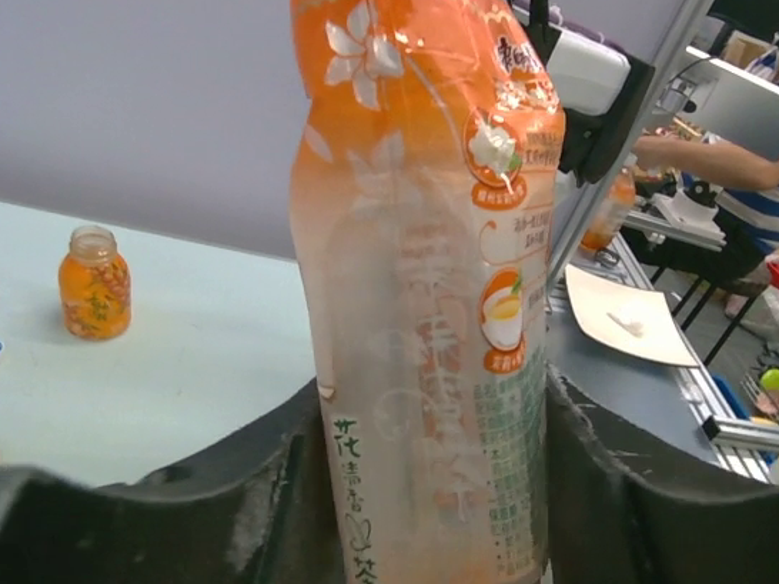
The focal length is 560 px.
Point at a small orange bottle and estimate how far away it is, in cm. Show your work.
Location: (93, 269)
Edges: (91, 225), (96, 338)
Span in the image = √((96 − 91)² + (338 − 225)²) = 113 px
Real span ≈ 11.8 cm
Depth = focal length × real span ÷ span in the image = 560 × 11.8 ÷ 113 = 58.5 cm
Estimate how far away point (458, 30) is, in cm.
8.9
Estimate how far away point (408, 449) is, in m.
0.10
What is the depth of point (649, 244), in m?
1.51
